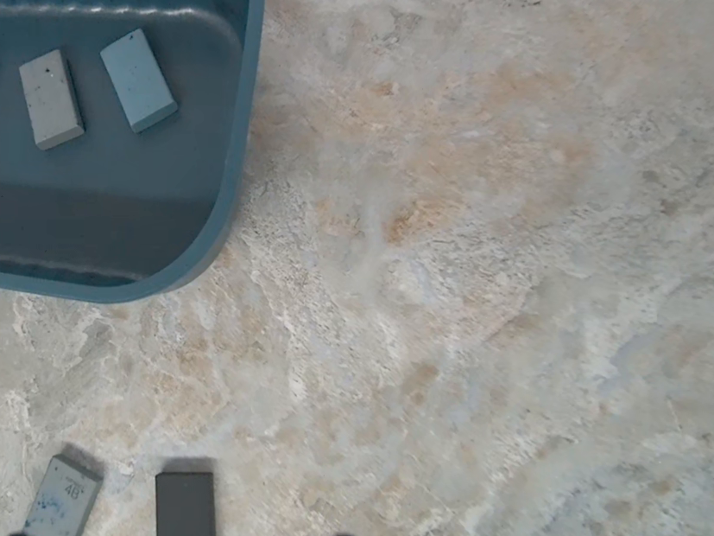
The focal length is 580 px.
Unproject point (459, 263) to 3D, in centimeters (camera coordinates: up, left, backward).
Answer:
(0.2, -4.0, -27.4)

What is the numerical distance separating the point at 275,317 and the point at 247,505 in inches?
3.00

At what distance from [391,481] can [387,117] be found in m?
0.15

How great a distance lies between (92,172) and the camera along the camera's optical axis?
0.881ft

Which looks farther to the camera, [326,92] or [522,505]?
[326,92]

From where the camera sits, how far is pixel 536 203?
27.9 cm

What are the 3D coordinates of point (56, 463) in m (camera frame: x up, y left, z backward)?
(-0.084, 0.134, -0.241)

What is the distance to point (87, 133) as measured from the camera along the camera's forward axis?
27.1 centimetres

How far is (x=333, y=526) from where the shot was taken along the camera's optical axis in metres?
0.25

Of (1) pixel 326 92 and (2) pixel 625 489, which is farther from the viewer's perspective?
(1) pixel 326 92

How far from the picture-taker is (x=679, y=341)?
10.74 inches

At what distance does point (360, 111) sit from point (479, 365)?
117 mm

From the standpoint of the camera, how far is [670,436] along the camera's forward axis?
0.27m

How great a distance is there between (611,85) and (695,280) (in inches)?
3.21

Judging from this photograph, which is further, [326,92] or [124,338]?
[326,92]

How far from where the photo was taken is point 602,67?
0.953 ft

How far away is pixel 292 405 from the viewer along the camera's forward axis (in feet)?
0.85

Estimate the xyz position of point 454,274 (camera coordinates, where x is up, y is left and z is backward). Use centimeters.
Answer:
(-0.2, -3.7, -27.3)

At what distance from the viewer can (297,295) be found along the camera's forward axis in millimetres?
268

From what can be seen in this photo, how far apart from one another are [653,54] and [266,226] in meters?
0.18

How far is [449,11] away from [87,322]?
22.1 centimetres
